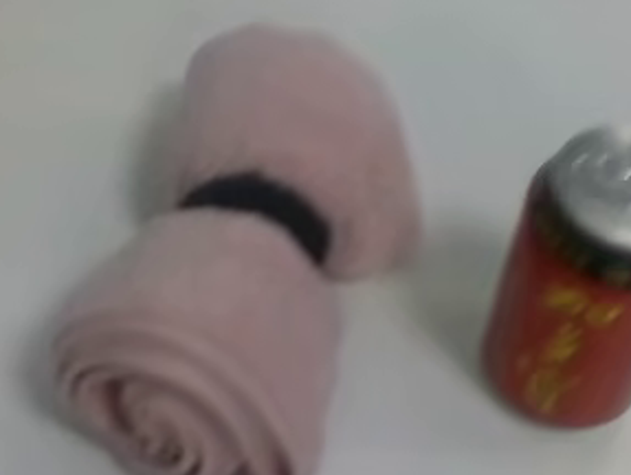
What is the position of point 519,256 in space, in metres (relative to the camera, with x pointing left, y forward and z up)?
(-0.069, 0.446, -0.006)

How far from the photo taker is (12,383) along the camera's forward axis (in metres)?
0.480

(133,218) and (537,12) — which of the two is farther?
(537,12)

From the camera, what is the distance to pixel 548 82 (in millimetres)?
622

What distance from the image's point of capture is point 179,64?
600 millimetres

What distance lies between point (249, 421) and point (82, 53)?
0.240 meters

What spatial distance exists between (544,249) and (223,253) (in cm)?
10.4

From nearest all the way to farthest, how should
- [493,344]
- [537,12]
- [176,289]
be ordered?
[176,289]
[493,344]
[537,12]

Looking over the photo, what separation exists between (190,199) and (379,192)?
71 mm

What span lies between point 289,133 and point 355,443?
115mm

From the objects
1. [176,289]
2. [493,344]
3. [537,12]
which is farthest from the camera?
[537,12]

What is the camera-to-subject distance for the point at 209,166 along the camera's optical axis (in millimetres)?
478

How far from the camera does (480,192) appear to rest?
57.0 centimetres

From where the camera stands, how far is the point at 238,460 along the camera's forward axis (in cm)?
43.5

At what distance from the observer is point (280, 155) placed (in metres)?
0.471

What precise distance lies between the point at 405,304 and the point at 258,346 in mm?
122

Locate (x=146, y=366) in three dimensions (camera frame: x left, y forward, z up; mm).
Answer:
(51, 404, -39)

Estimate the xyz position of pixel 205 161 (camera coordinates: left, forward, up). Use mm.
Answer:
(39, 479, 27)

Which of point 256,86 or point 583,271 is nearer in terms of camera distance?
point 583,271

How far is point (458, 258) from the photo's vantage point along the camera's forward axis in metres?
0.544

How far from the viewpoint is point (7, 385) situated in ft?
1.572

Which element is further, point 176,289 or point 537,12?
point 537,12
